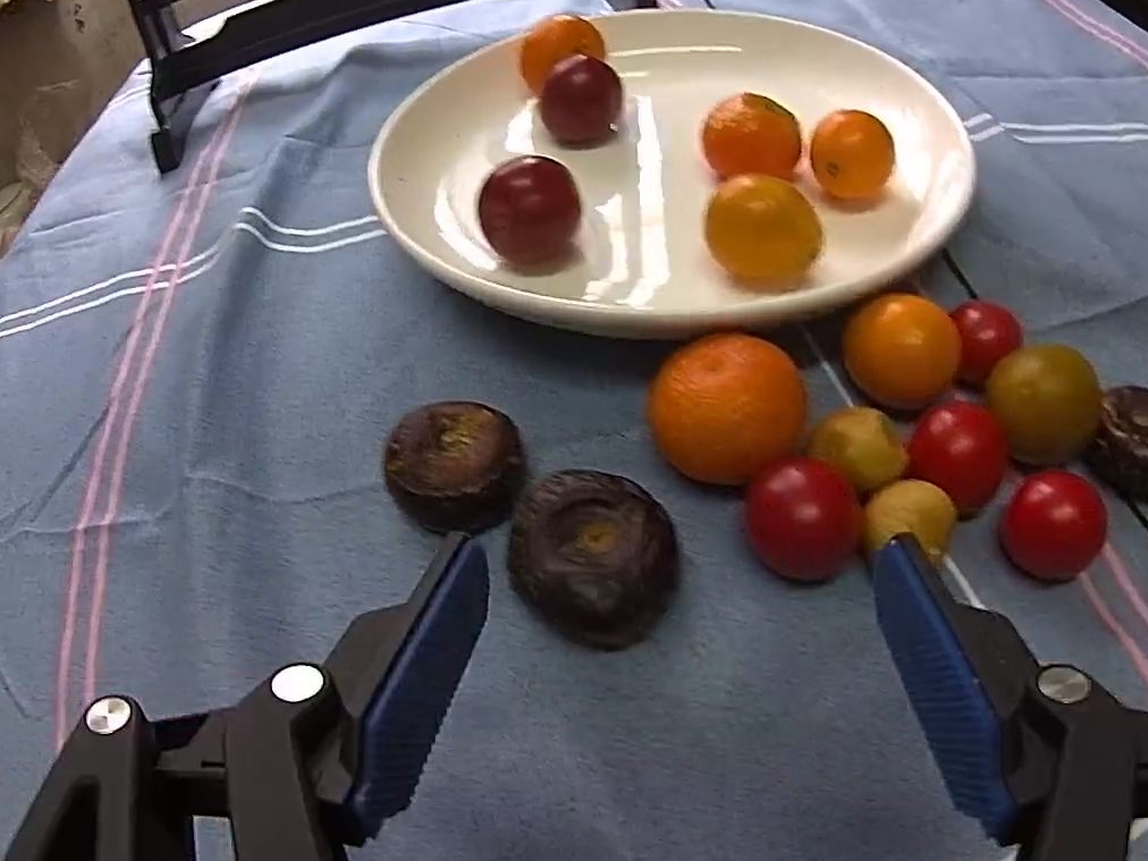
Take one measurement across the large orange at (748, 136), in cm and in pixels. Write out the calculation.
Actual span: about 4.1 cm
Edge pixels: (700, 136), (800, 136)
Span in the image = 800 - 700 = 100 px
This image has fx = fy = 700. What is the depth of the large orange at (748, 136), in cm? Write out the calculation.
Distance from the camera = focal length * actual span / span in the image = 700 * 4.1 / 100 = 28.7 cm
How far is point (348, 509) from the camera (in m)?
0.191
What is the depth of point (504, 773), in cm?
14.2
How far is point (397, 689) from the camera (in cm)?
7.5
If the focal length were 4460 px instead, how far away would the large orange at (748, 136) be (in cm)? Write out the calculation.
Distance from the camera = focal length * actual span / span in the image = 4460 * 4.1 / 100 = 182.9 cm
